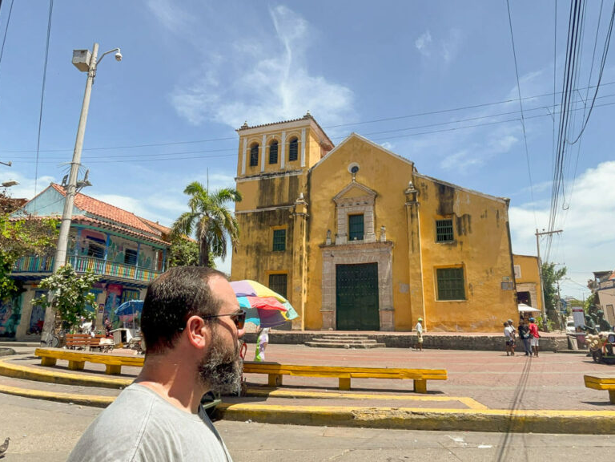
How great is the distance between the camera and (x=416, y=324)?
720 inches

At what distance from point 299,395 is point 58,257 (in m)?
9.77

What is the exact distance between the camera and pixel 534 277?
27746 mm

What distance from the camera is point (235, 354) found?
1467 mm

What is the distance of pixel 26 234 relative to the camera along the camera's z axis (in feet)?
57.9

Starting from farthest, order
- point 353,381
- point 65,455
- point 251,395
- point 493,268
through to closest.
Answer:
point 493,268 > point 353,381 > point 251,395 > point 65,455

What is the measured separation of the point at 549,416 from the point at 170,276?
241 inches

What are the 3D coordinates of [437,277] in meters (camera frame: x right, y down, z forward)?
(6.75, 2.41, 19.01)

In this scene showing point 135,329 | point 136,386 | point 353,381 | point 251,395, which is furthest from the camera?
point 135,329

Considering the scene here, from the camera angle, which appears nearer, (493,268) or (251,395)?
(251,395)

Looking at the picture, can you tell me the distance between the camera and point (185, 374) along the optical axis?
134 cm

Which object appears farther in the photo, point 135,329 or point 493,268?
point 135,329

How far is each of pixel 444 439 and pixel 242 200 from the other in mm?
19664

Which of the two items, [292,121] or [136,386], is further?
[292,121]

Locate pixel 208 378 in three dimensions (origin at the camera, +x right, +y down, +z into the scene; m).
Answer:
(-0.36, 0.54, 1.38)

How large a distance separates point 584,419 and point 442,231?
14794 mm

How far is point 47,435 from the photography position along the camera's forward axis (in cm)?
528

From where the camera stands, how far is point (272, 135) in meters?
24.1

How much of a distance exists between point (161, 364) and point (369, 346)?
16.2 meters

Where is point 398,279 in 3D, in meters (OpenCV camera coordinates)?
(4.80, 2.54, 19.39)

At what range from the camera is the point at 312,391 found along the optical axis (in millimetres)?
7444

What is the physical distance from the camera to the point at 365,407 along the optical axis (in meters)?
5.78

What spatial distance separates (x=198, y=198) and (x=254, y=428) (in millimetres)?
15120
